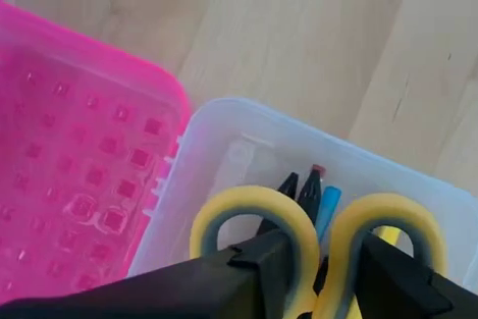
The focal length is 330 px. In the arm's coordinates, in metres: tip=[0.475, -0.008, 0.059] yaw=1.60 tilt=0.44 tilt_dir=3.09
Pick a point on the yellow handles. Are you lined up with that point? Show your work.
Yellow handles: pixel (331, 275)
Going straight down, the gripper lands at: (308, 244)
Gap right in the picture ≈ 0.006 m
Gap up in the picture ≈ -0.008 m
Picture right, in the arm's axes = (cos(yaw), sin(yaw)) = (cos(1.60), sin(1.60)) = (-0.029, 1.000)
Picture up, in the arm's axes = (-sin(yaw), cos(yaw)) = (-1.000, -0.029)
Move = gap right × picture right + gap up × picture up = 0.006 × (-0.029, 1.000) + (-0.008) × (-1.000, -0.029) = (0.008, 0.006) m
Target = tip + move = (0.475, -0.008) + (0.008, 0.006) = (0.483, -0.002) m
Length of the move = √(0.008² + 0.006²) = 0.010 m
Lined up (within 0.02 m)? 0.010 < 0.02, so yes
